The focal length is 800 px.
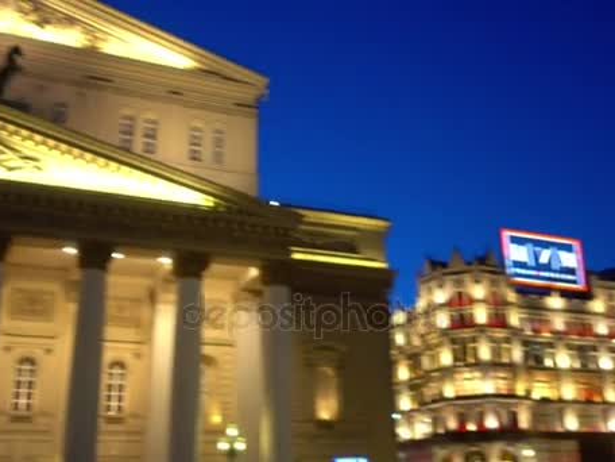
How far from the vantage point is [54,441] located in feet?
98.0

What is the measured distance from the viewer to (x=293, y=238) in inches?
1238

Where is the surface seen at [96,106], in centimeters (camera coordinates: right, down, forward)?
(-904, -534, 3416)

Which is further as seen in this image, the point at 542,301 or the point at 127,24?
the point at 542,301

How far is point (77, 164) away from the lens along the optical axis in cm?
2762

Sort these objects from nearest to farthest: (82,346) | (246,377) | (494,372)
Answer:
(82,346)
(246,377)
(494,372)

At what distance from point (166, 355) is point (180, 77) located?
12.8 meters

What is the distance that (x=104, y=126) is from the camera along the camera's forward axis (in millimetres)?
33903

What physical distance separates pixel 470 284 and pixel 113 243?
51915mm

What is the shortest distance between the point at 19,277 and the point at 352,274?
44.7 feet

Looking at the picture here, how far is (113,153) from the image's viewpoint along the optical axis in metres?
27.8

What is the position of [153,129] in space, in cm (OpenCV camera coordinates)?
(-678, -447, 3502)

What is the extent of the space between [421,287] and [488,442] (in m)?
17.4

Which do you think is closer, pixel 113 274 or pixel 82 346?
pixel 82 346

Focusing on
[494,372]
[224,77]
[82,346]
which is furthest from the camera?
[494,372]

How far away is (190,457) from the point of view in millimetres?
25667

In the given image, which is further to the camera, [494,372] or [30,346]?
[494,372]

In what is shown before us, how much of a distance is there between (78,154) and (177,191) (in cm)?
367

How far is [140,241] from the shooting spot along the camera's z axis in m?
27.8

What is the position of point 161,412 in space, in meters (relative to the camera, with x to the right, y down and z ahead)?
(-5.38, 6.66, 29.29)

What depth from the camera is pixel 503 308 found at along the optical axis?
73379mm

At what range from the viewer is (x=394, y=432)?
33.3m

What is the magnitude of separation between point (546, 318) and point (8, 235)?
59.3m
